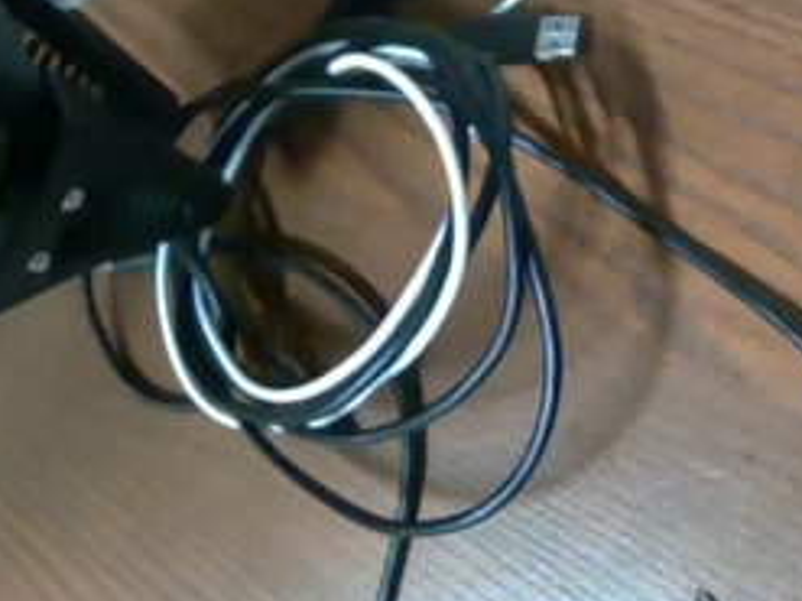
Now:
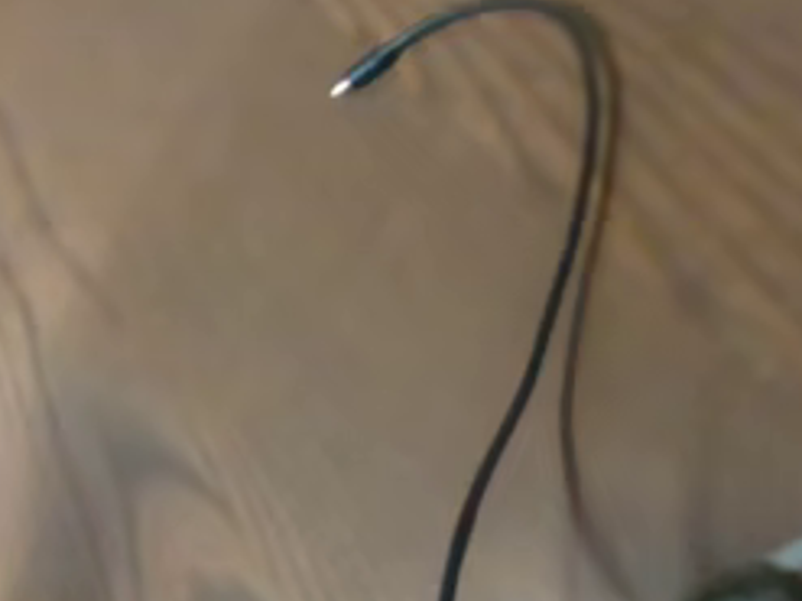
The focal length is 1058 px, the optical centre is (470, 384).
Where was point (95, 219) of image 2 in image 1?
out of view
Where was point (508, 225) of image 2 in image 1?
hidden
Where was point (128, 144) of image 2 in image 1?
out of view
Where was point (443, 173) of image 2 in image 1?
hidden
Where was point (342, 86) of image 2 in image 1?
out of view
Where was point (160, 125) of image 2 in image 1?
out of view
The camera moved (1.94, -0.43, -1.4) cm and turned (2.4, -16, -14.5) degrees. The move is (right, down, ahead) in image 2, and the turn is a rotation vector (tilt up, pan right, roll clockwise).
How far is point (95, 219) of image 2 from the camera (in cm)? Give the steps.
Match in image 1: out of view, so can't triangulate
Estimated depth: about 56.9 cm
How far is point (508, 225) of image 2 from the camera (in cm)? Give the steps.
Match in image 1: hidden, so can't triangulate
Estimated depth: about 38.5 cm
